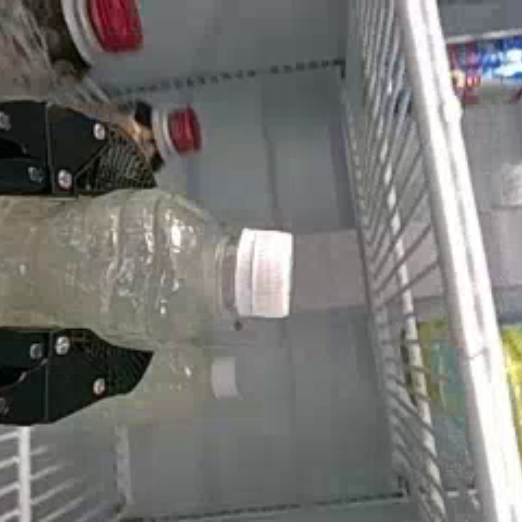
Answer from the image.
Side to side, the width of the white cap seen at [266, 244] is about 1.8 cm.
Based on the photo, the length of the white cap seen at [266, 244] is estimated at 2.8 cm.
Going straight from the bottle seen at [118, 264] to the white cap seen at [266, 244] covers 4.5 cm.
